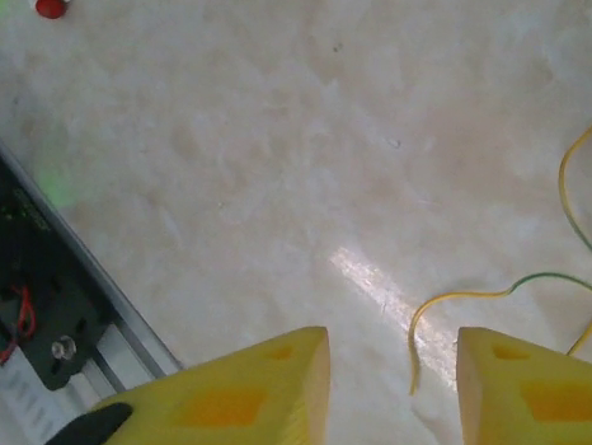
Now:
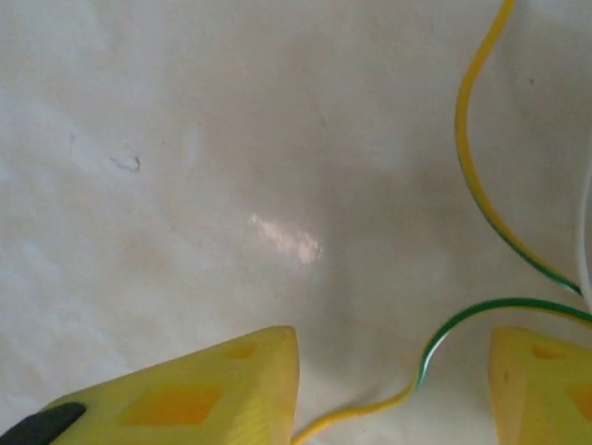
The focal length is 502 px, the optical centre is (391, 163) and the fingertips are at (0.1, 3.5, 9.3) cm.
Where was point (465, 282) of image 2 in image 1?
[542, 234]
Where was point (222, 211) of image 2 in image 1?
[433, 176]
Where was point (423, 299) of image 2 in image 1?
[520, 238]
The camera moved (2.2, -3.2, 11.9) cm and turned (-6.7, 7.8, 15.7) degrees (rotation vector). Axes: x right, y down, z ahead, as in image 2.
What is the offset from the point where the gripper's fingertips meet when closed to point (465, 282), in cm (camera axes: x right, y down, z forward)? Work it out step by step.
Match in image 1: (542, 234)
Lens distortion: small
Without the rotation = (542, 234) rotated by (6.7, -7.8, -15.7) degrees = (475, 141)
Disparity in y = 141 - 282 = -141 px
Pixels from centre = 141 - 163 = -22 px
Depth = (focal length * move down - pixels from centre * move ahead) / disparity = (502 * (-3.2) - (-22) * 11.9) / (-141) = (-1606.4 - (-261.8)) / (-141) = -1344.6 / (-141) = 9.5 cm
Right of the camera = (x - centre x) * depth / focal length = (465 - 391) * 9.5 / 502 = 1.4 cm
Down from the camera = (y - centre y) * depth / focal length = (282 - 163) * 9.5 / 502 = 2.3 cm
From the fingertips = (right, down, depth) - fingertips = (1.4, 2.3, 9.5) - (0.1, 3.5, 9.3) = (1.3, -1.2, 0.2) cm
Is that point where the fingertips would close? maybe
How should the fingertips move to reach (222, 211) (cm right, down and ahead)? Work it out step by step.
Match in image 1: (433, 176)
Lens distortion: small
Without the rotation = (433, 176) rotated by (6.7, -7.8, -15.7) degrees = (359, 115)
Disparity in x = 359 - 222 = 137 px
Pixels from centre = 359 - 391 = -32 px
Depth = (focal length * move right - pixels from centre * move ahead) / disparity = (502 * 2.2 - (-32) * 11.9) / 137 = (1104.4 - (-380.8)) / 137 = 1485.2 / 137 = 10.8 cm
Right of the camera = (x - centre x) * depth / focal length = (222 - 391) * 10.8 / 502 = -3.6 cm
Down from the camera = (y - centre y) * depth / focal length = (211 - 163) * 10.8 / 502 = 1.0 cm
From the fingertips = (right, down, depth) - fingertips = (-3.6, 1.0, 10.8) - (0.1, 3.5, 9.3) = (-3.7, -2.5, 1.5) cm
Is that point where the fingertips would close? no
